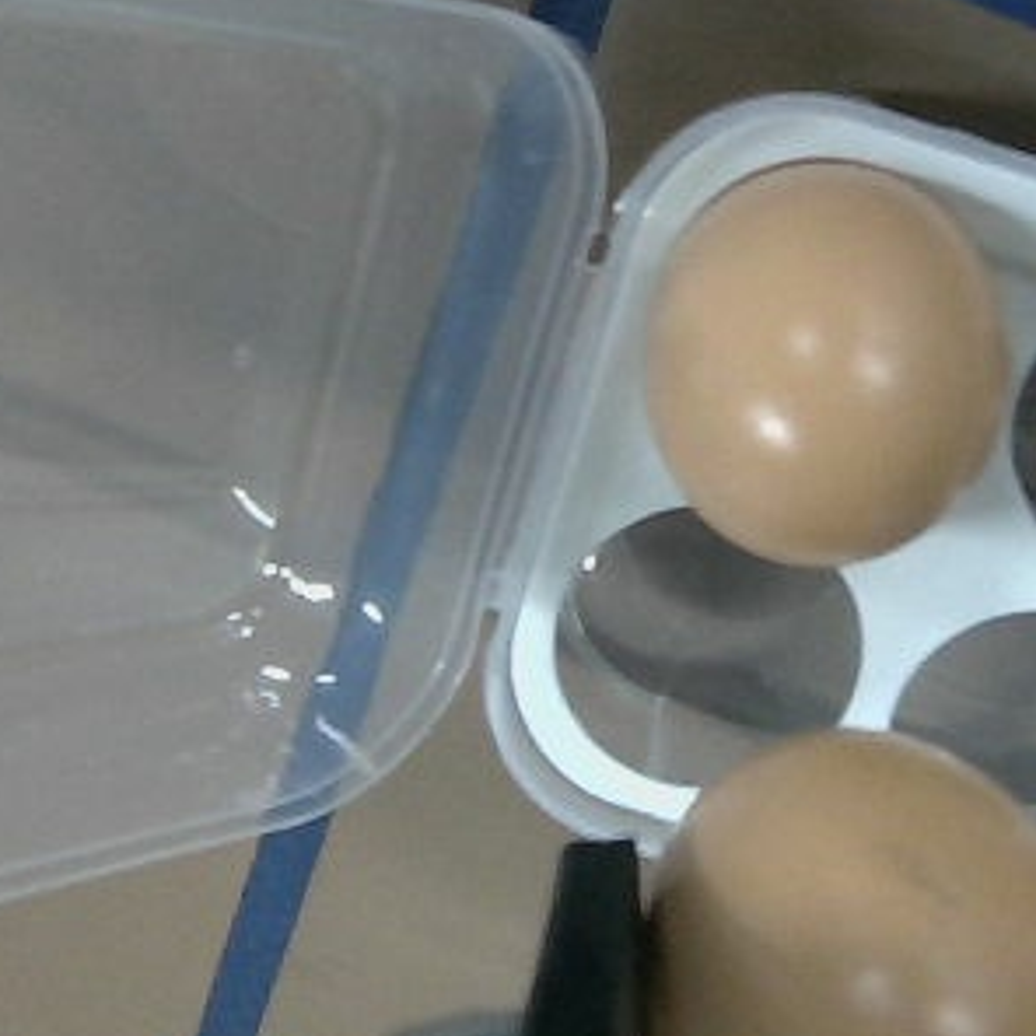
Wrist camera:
Along the viewing direction, how far away is the brown egg at (824, 320)? (Unit: m)

about 0.171 m

Edge to edge, how wide is the brown egg at (824, 320)? (Unit: m)

about 0.040 m

